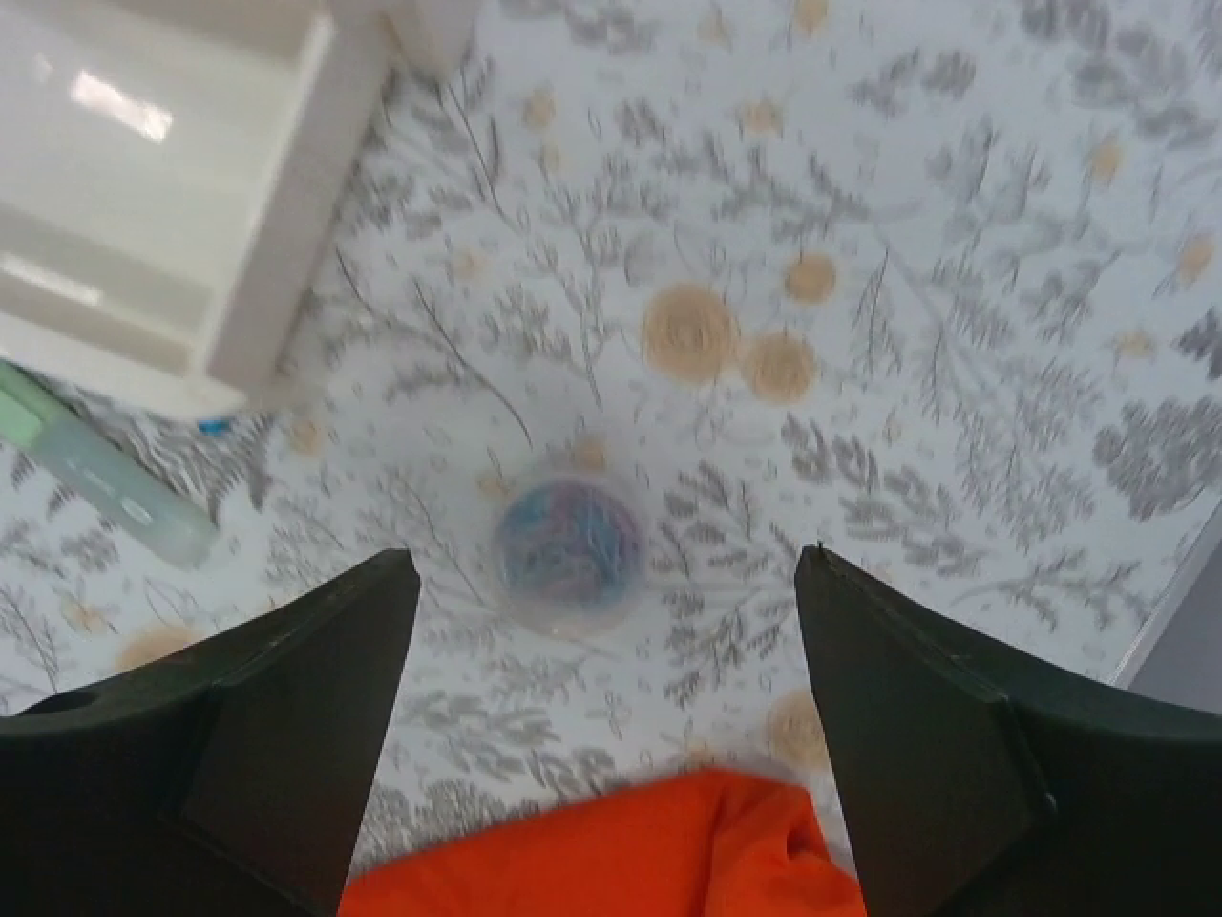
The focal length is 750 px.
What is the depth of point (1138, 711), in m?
0.07
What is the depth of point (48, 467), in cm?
29.6
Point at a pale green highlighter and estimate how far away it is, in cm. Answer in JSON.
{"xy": [172, 526], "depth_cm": 30.0}
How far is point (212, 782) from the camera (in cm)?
7.5
